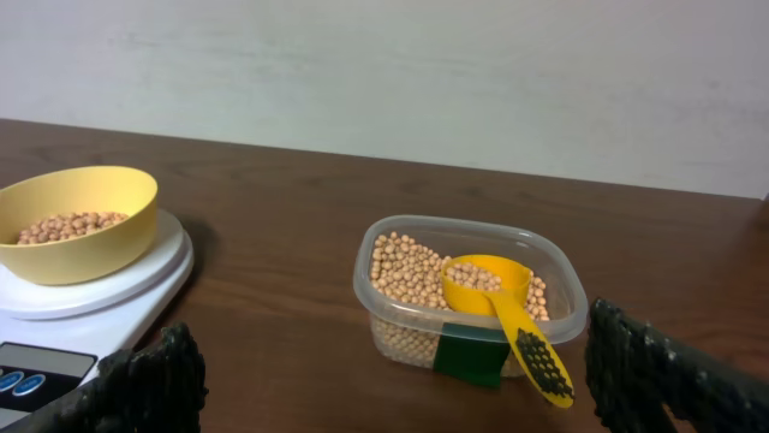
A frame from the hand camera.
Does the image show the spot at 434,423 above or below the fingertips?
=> below
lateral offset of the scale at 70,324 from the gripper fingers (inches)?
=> left: 8.7
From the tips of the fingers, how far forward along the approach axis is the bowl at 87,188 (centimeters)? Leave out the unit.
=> 24.6
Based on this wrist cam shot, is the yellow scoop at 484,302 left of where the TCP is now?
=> no
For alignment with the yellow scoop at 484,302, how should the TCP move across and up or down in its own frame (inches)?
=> right: 2.7, then down: 3.6
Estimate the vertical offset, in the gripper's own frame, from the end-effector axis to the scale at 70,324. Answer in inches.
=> down: 4.4
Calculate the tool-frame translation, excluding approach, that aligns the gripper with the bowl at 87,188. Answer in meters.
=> left: 0.261, then down: 0.049
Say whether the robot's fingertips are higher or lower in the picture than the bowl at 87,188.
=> lower
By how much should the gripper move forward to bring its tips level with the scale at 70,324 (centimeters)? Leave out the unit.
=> 14.2
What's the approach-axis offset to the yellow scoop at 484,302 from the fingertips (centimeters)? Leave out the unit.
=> 14.1
